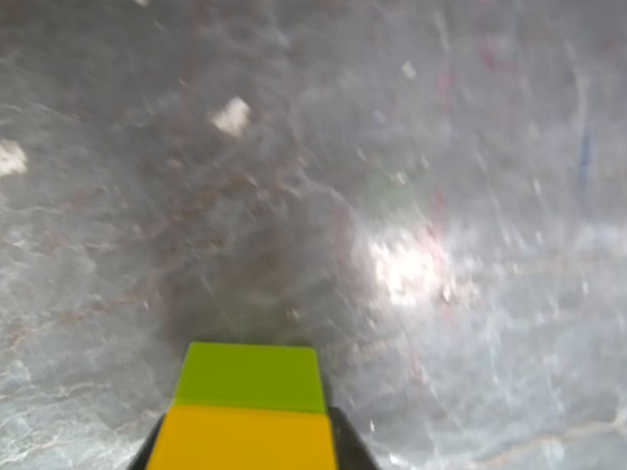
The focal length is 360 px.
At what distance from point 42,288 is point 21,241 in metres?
0.012

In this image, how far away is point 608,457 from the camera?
0.372 feet

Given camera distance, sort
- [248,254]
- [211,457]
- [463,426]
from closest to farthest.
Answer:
1. [211,457]
2. [248,254]
3. [463,426]

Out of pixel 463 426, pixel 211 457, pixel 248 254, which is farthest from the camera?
pixel 463 426

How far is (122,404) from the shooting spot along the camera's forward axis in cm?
9.3

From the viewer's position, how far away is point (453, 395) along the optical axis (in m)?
0.102

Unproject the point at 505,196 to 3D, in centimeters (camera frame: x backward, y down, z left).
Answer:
(-8.6, -0.8, -3.9)

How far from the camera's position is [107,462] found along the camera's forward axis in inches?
3.90

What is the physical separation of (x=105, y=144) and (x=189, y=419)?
0.056 meters

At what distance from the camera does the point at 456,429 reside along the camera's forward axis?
106 millimetres

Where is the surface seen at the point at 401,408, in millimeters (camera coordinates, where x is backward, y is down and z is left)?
(-102, 43, -22)

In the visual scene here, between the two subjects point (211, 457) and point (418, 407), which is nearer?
point (211, 457)

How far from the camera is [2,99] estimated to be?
0.066 metres

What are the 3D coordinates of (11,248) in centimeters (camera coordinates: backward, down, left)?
(-7.6, 0.3, 7.2)

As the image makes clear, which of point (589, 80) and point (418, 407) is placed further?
point (418, 407)

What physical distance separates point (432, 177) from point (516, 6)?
1.25 inches

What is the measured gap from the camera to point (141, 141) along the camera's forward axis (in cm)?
7.2

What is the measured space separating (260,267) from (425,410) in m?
0.057

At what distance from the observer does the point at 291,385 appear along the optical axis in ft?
0.263

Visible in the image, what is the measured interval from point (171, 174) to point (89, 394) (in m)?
0.063

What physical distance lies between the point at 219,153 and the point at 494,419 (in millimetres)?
95

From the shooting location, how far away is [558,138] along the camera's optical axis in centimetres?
8.3
